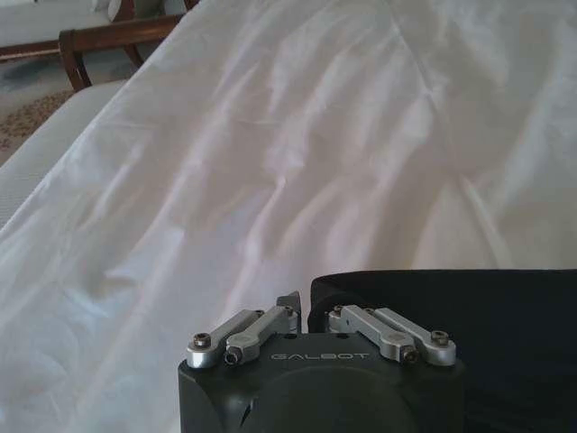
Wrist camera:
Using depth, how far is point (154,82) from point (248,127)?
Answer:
Around 23.7 centimeters
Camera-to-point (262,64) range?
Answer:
Around 60.6 centimeters
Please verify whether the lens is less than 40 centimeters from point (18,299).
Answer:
Yes
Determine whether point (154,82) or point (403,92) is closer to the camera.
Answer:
Point (403,92)
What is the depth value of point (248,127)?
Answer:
Around 46.4 centimeters
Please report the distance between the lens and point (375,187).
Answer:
Around 34.2 centimeters
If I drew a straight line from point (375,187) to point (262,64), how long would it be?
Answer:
Around 37.6 centimeters
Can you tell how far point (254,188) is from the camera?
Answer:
Around 37.2 centimeters
